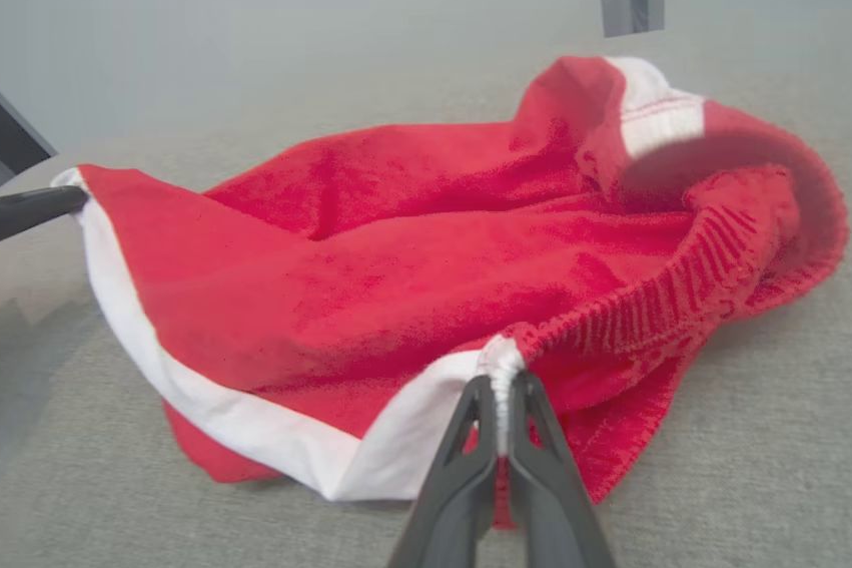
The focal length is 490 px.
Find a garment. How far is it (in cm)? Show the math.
Location: (417, 255)
Edges: (146, 376), (846, 220)
Span in the image = √((846 - 146)² + (376 - 220)²) = 717 px
Physical span ≈ 22.4 cm
Depth = focal length × physical span / span in the image = 490 × 22.4 / 717 = 15.3 cm
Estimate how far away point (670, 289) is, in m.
0.117
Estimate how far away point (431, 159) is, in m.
0.201
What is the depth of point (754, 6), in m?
0.534
